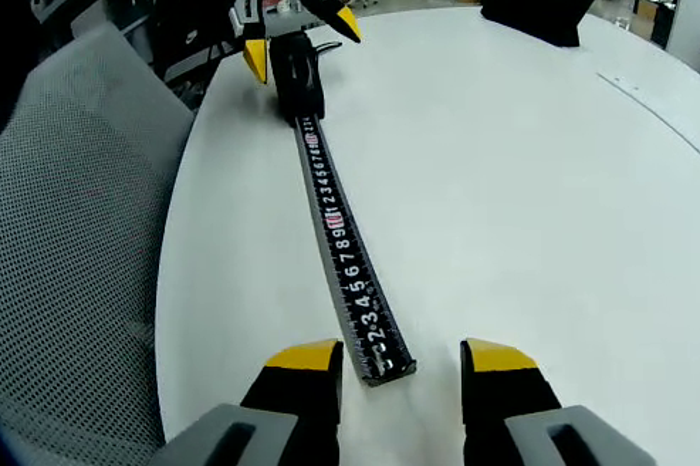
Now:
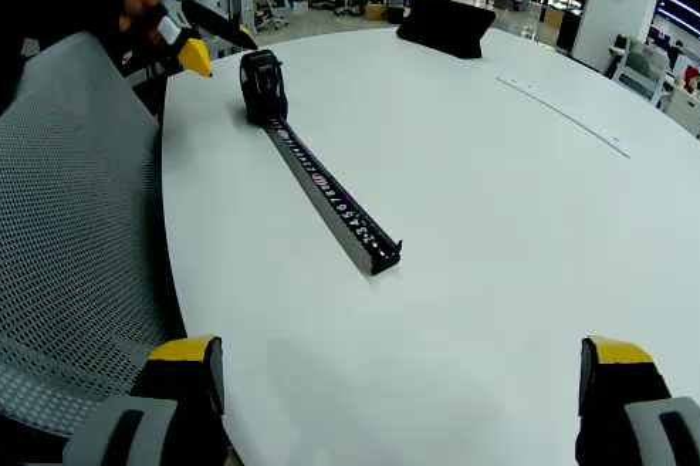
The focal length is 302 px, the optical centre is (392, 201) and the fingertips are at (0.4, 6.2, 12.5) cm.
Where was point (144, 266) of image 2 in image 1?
[149, 291]
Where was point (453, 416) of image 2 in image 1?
out of view
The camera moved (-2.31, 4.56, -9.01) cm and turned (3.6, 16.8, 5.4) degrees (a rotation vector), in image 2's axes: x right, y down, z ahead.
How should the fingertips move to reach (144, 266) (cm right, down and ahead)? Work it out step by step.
In image 1: (149, 291)
Lens distortion: too large to triangulate
Depth by eye ≈ 19.0 cm
Right of the camera ≈ -21.4 cm
Down from the camera ≈ 5.6 cm
Offset = (right, down, depth) − fingertips = (-21.4, 5.6, 19.0) − (0.4, 6.2, 12.5) = (-21.8, -0.6, 6.5) cm
Would the fingertips close on that exact spot? no
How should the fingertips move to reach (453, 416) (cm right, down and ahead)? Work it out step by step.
In image 1: out of view, so can't triangulate
Depth by eye ≈ 14.0 cm
Right of the camera ≈ 3.6 cm
Down from the camera ≈ 12.5 cm
Offset = (right, down, depth) − fingertips = (3.6, 12.5, 14.0) − (0.4, 6.2, 12.5) = (3.2, 6.3, 1.5) cm
Would the fingertips close on that exact spot? no
